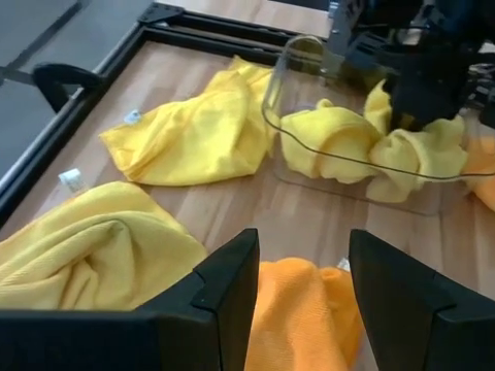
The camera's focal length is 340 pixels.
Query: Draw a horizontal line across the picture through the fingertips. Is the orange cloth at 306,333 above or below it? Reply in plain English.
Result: The orange cloth at 306,333 appears below the fingertips in the picture.
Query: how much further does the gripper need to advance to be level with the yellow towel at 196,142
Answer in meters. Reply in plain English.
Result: About 0.327 m, forward only.
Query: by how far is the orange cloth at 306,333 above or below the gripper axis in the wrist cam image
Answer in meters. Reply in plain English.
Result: 0.149 m down in the wrist view.
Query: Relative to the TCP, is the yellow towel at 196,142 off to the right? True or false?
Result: False.
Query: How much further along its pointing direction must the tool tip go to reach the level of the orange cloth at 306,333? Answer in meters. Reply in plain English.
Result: 0.120 m in the pointing direction.
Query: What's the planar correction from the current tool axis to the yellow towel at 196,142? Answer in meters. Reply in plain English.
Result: It's 0.116 m left and 0.036 m down.
